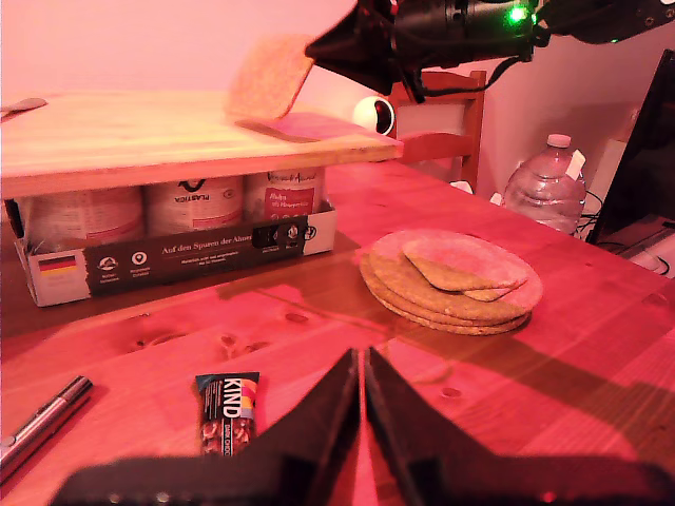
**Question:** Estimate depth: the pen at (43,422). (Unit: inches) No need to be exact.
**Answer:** 12 in

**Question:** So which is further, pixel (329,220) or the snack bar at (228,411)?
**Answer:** pixel (329,220)

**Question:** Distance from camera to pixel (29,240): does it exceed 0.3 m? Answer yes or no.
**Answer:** yes

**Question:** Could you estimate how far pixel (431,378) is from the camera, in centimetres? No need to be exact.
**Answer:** 40 cm

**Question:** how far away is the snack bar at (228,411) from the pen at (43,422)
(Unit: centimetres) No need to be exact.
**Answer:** 11 cm

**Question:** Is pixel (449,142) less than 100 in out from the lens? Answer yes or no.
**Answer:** yes

